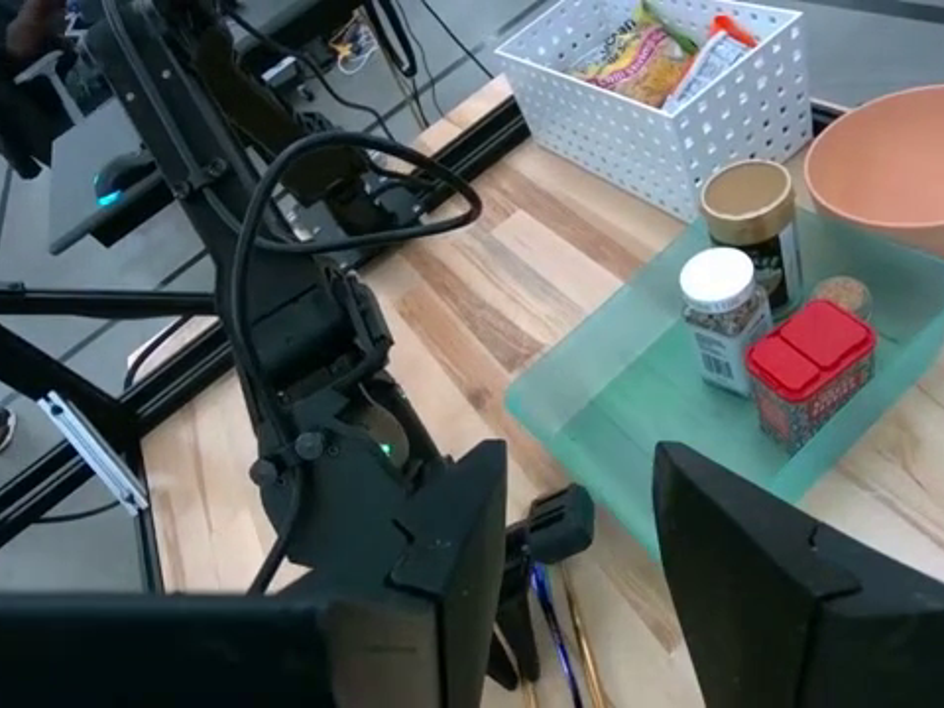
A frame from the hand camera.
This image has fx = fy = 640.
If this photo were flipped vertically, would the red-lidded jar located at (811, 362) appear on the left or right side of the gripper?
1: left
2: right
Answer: 2
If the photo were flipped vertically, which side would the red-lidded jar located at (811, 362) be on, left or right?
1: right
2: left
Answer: 1
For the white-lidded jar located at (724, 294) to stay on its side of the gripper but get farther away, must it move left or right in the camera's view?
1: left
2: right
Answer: 2
